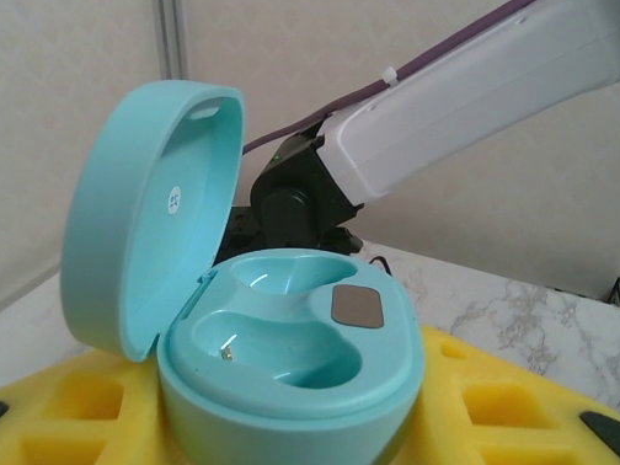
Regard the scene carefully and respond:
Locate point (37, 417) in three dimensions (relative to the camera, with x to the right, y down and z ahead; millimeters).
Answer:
(-38, 26, 66)

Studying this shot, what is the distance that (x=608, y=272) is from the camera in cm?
69.2

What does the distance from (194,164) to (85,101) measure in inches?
25.79

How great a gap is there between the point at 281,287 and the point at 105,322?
4.5cm

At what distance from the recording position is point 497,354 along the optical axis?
55.6 centimetres

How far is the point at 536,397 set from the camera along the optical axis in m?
0.074

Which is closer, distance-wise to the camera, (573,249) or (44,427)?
(44,427)

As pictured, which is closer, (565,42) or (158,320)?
(158,320)

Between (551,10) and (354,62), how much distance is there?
467mm

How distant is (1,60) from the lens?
0.527m

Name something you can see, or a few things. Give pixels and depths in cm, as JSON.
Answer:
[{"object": "teal clamshell plastic charging case", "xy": [290, 394], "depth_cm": 6.7}]

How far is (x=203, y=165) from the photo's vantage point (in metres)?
0.103

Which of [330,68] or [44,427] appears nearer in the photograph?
[44,427]

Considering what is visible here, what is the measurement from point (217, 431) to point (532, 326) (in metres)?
0.605

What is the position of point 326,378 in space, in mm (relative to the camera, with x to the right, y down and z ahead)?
(3, 24, 80)

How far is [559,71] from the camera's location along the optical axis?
0.255 m

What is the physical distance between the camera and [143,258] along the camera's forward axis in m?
0.083

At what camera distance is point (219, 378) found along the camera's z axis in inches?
2.74
